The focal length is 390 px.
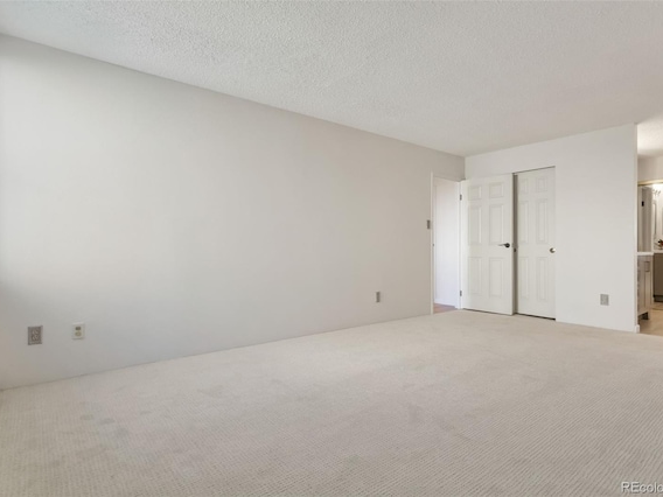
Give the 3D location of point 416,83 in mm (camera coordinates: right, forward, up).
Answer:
(702, 3287, 1374)

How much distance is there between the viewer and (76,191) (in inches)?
109

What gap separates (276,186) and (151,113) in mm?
1253

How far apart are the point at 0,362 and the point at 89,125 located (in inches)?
67.2

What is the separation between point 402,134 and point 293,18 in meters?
2.72

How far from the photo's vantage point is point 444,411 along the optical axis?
7.20 feet

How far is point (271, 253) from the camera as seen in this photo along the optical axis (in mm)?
3820

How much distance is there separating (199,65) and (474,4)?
6.42 feet

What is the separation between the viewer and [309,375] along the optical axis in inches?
111

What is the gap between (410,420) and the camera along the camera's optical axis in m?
2.08

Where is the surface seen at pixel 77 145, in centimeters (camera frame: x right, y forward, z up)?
(-182, 278, 74)

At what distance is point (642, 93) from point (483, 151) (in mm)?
2233

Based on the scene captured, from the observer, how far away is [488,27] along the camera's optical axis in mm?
2439

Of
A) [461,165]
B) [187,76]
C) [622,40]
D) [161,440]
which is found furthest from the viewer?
[461,165]

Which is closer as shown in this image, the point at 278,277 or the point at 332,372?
the point at 332,372

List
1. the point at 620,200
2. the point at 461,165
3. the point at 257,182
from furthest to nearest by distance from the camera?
the point at 461,165
the point at 620,200
the point at 257,182

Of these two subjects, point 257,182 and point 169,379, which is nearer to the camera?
point 169,379

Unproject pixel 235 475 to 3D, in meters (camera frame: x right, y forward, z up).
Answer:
(-0.39, 1.58, -0.92)

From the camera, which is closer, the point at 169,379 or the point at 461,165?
the point at 169,379

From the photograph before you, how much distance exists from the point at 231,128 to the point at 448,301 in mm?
4467

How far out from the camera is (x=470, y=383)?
265cm

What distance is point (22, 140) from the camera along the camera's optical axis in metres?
2.58

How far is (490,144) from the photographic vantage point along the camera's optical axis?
5.27 metres
